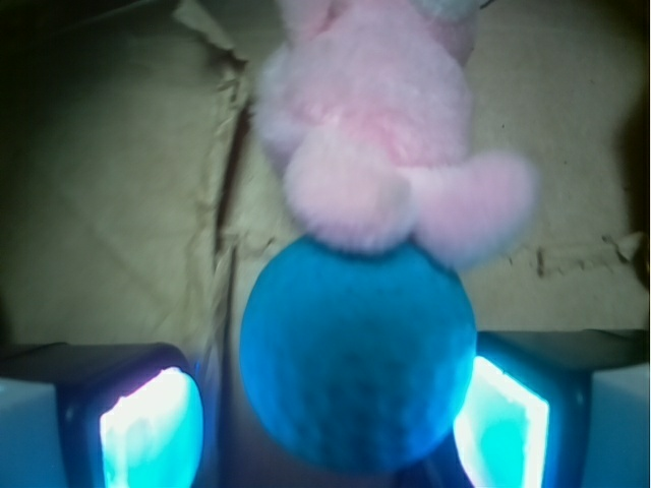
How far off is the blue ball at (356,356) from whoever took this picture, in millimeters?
roughly 45 mm
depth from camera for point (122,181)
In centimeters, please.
roughly 8.0 cm
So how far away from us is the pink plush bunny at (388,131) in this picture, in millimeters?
roughly 49 mm
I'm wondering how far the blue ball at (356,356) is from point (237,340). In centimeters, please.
roughly 3.8 cm
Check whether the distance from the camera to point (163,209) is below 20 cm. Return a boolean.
true
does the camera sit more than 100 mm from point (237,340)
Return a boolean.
false
